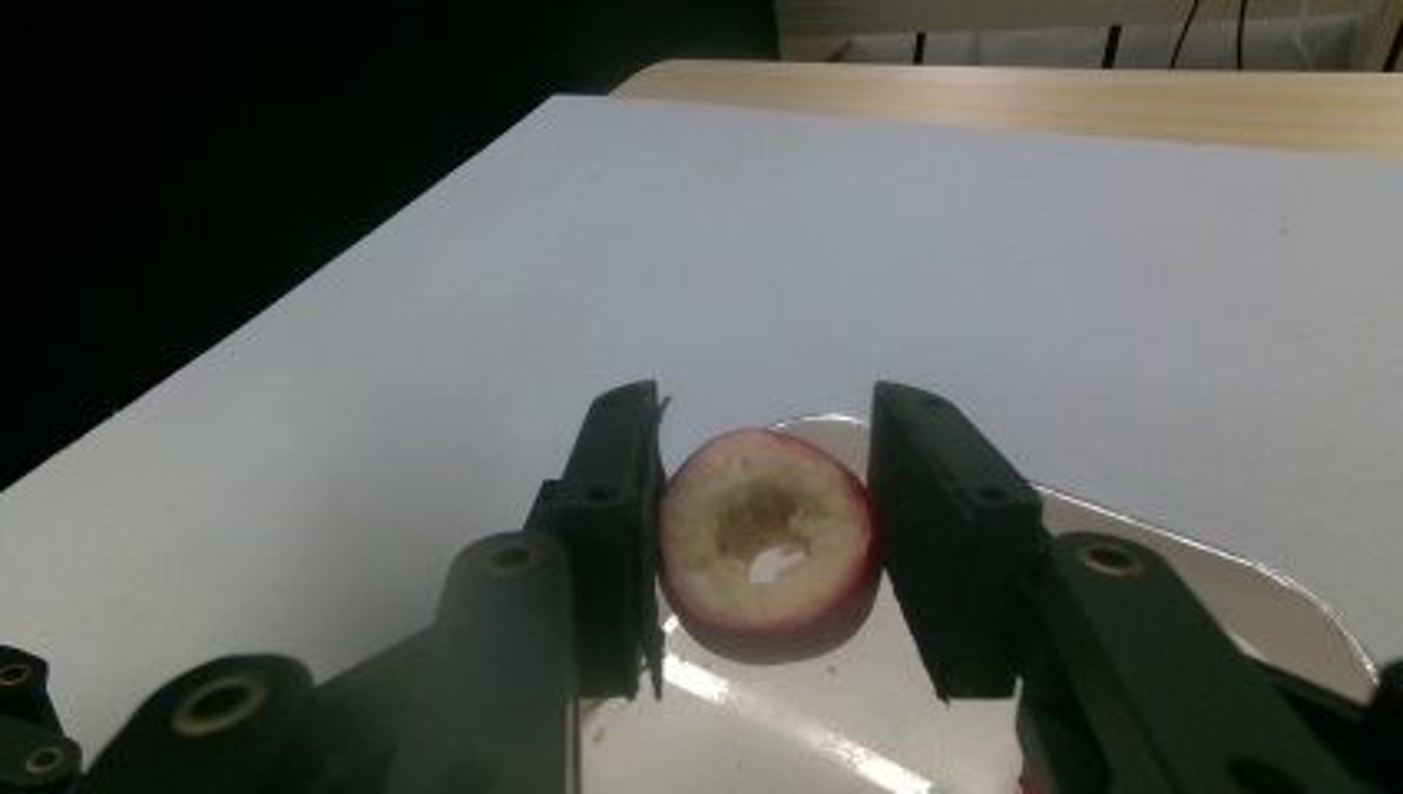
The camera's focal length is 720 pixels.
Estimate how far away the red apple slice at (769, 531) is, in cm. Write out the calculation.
Actual size: about 2.9 cm
Edge pixels: (769, 431), (769, 660)
Size in the image = 660 - 431 = 229 px
Distance from the camera = focal length * actual size / size in the image = 720 * 2.9 / 229 = 9.1 cm
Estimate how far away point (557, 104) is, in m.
0.50
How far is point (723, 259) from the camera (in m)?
0.32
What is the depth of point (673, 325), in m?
0.29
